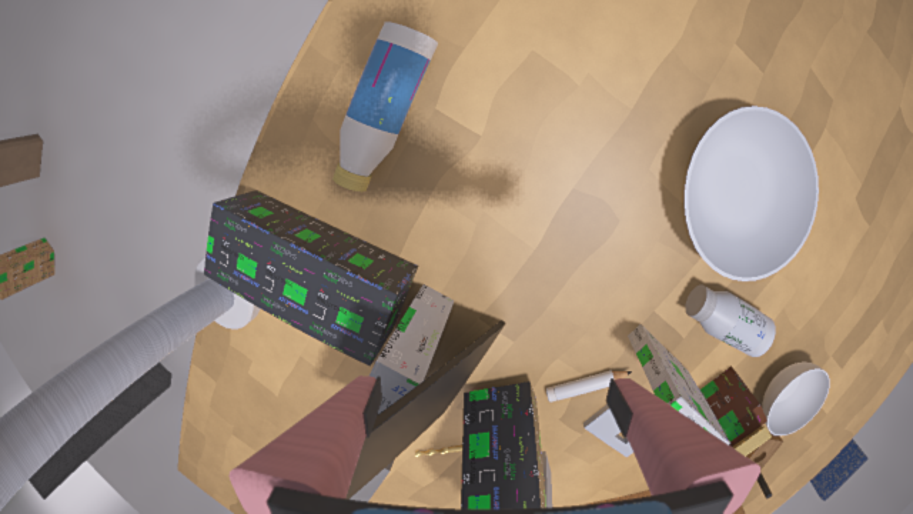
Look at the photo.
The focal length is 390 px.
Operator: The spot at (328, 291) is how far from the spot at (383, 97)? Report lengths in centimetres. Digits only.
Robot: 15
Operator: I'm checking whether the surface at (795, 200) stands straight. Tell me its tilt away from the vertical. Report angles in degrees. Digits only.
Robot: 37
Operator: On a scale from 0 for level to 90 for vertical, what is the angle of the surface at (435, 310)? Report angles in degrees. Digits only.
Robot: 90
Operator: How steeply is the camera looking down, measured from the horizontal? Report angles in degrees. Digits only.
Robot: 70
